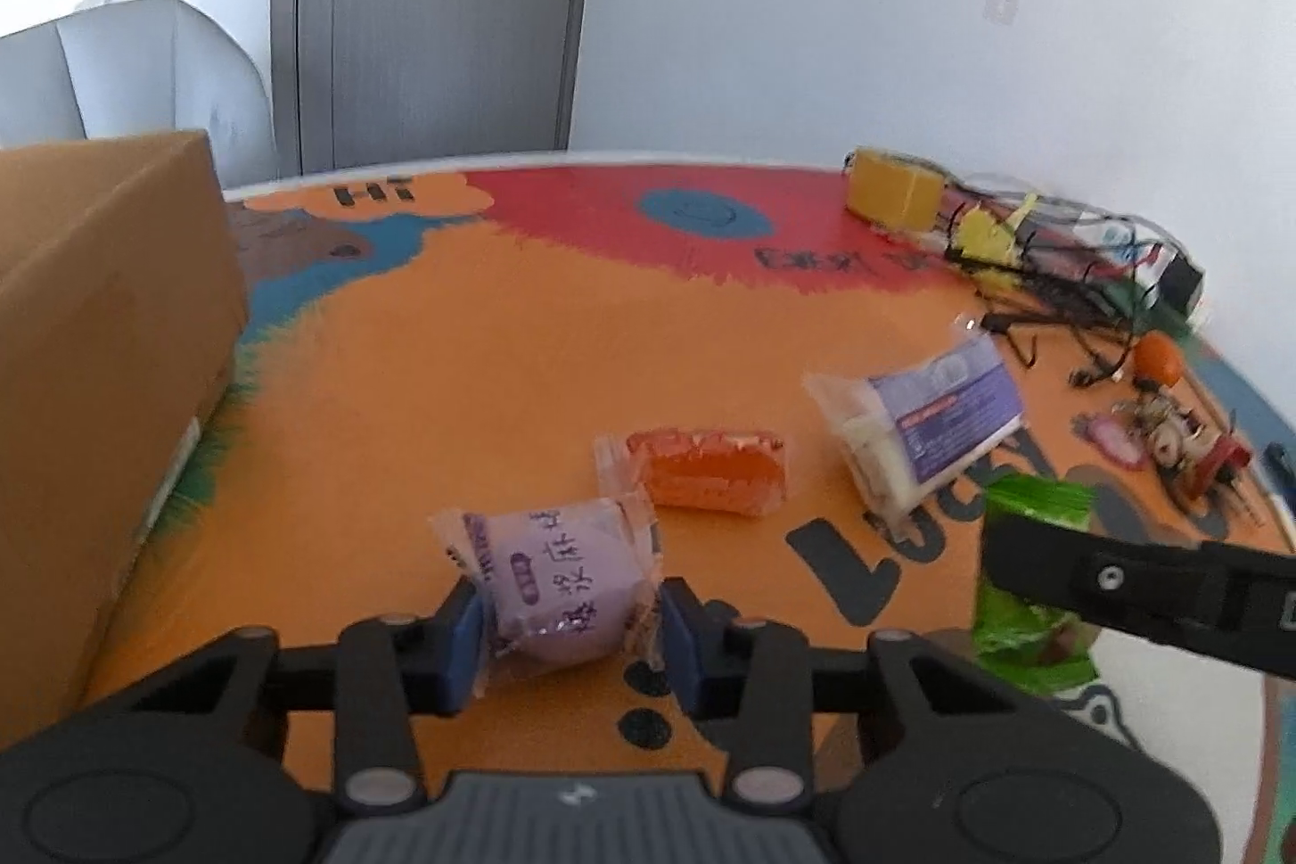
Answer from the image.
> Tapping the yellow tape roll on its left edge sends it which way, toward the centre or away from the centre of the image?
away from the centre
> A gripper starting at the camera moves straight at a fixed speed. Which of the yellow tape roll or the orange snack packet at (x=703, y=469) takes more time to reach?
the yellow tape roll
> Which side of the frame, left or right, holds the yellow tape roll?
right
> Scanning the photo from the right edge inward, does the orange snack packet at (x=703, y=469) show up earlier than the long purple-and-white packet at (x=922, y=420)?
no
